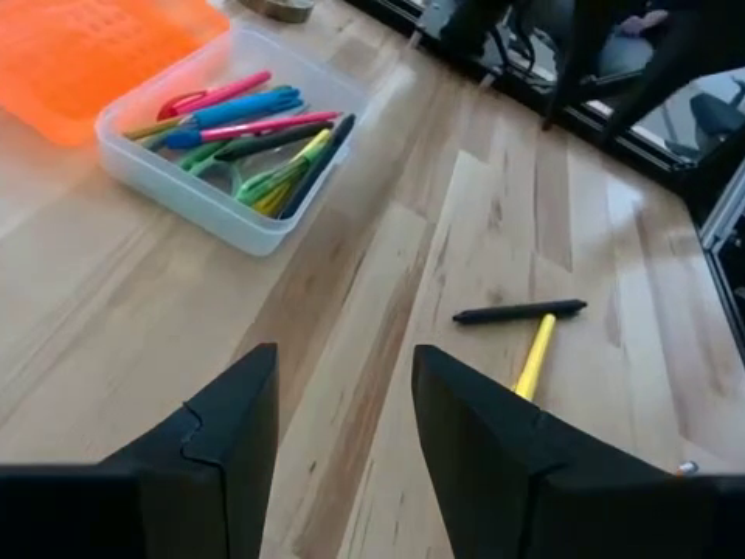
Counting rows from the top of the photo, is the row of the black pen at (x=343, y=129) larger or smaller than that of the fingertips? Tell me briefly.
The row number is smaller for the black pen at (x=343, y=129).
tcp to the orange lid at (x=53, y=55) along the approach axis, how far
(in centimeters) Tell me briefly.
The orange lid at (x=53, y=55): 28.3 centimeters.
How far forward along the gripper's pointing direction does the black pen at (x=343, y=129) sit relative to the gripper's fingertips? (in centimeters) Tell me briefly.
Close to 31.5 centimeters.
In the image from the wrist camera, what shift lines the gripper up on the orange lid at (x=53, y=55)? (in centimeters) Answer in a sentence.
The move is 18.8 centimeters to the left and 8.7 centimeters up.
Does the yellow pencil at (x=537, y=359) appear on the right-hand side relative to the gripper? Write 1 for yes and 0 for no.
1
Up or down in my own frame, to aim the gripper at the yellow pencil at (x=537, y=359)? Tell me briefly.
It's down in the gripper's frame.
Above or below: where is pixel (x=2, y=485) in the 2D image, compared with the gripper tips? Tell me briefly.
Pixel (x=2, y=485) appears below the gripper tips in the 2D image.
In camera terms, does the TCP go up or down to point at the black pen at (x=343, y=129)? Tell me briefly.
Up in the wrist-cam view.
